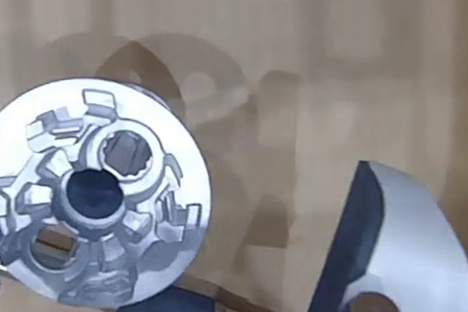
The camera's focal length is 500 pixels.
### Which side edge, right or left, would the metal disc leave the frame through if it took the shortest horizontal path out?
1: right
2: left
2

### Would the test x > width / 2 evaluate to true for the metal disc?
1: yes
2: no
2

